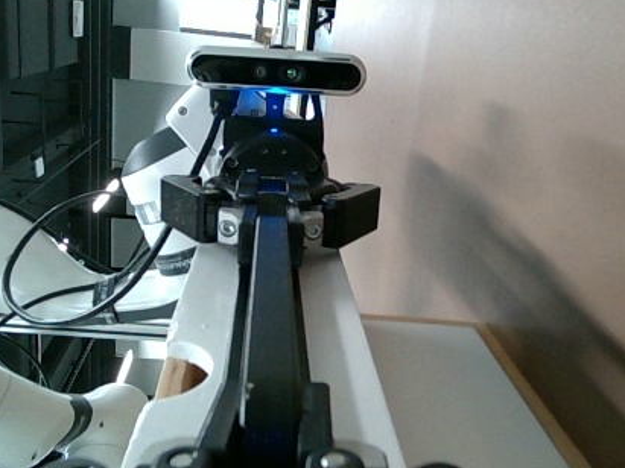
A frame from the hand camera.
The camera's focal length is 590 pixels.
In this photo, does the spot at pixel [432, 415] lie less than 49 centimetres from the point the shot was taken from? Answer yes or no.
yes
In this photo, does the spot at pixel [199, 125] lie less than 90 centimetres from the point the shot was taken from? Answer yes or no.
yes
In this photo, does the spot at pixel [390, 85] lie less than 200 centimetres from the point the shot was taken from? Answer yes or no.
yes
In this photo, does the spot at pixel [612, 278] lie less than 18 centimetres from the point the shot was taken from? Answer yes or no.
no
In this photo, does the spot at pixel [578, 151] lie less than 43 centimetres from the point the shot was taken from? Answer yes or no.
yes
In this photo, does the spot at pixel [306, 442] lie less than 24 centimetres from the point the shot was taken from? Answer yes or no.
yes
